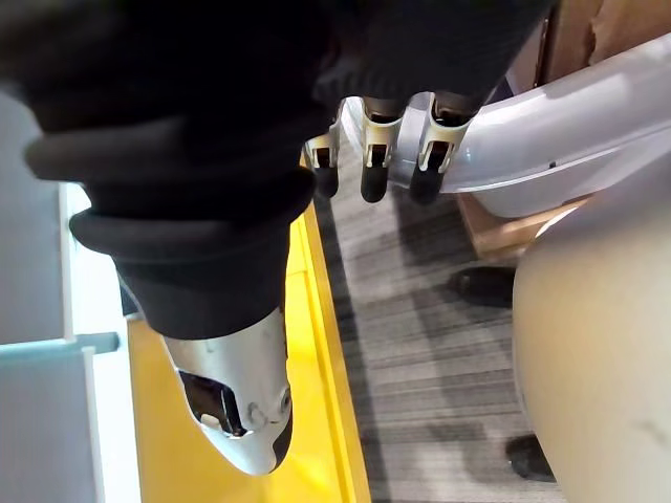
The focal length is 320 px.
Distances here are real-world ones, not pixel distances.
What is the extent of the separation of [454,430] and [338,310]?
0.31 m

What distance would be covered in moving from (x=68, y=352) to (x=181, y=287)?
1110 millimetres

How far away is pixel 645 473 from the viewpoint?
124 mm

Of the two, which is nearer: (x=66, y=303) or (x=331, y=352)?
(x=331, y=352)

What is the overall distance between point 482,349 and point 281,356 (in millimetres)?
575

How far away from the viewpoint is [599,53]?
5.51 inches

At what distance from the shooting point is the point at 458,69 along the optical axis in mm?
70

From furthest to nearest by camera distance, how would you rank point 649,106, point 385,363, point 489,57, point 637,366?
point 385,363, point 637,366, point 649,106, point 489,57

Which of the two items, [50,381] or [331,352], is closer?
[331,352]

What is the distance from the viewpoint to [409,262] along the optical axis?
64.4 cm

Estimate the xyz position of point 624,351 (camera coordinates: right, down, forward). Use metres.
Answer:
(0.127, 0.038, 0.135)

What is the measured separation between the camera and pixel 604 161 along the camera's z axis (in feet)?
0.57

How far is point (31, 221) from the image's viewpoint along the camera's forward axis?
85.1 centimetres

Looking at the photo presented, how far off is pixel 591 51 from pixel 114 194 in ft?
0.65

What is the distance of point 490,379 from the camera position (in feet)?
1.83

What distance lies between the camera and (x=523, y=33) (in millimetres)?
64

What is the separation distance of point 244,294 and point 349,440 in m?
0.56

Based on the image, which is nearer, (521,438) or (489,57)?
(489,57)

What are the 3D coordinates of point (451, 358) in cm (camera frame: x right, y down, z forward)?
(22.8, 17.9, 58.9)

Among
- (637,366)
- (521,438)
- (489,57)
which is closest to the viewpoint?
(489,57)

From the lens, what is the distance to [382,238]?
677 mm

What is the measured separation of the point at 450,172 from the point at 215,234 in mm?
141

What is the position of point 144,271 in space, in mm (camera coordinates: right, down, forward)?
(-36, 2, 63)
